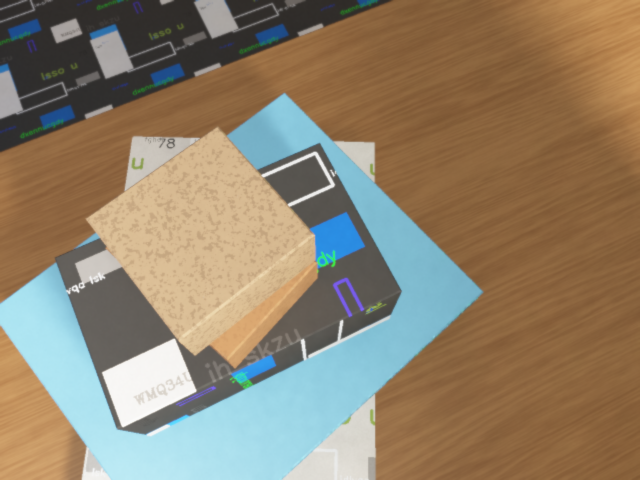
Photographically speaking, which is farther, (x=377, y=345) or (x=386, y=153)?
(x=386, y=153)

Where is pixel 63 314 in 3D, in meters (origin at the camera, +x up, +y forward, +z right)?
(-0.041, 0.340, -0.140)

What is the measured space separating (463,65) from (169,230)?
0.289m

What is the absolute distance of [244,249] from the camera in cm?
23.2

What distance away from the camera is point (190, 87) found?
1.436ft

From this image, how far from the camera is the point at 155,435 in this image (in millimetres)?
318

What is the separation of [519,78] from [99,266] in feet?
1.027

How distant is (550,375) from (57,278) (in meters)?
0.290

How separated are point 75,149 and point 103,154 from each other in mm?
20

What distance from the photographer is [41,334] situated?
0.336 meters

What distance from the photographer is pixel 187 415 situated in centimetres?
31.4

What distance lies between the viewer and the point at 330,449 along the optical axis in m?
0.341

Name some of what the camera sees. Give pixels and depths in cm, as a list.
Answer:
- box [205, 239]: 23.3 cm

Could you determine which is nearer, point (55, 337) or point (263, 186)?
point (263, 186)

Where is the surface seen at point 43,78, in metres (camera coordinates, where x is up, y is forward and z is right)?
(0.383, 1.478, -0.656)

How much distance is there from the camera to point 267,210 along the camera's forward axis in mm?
237

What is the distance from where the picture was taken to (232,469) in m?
0.312

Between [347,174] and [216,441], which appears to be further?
[347,174]
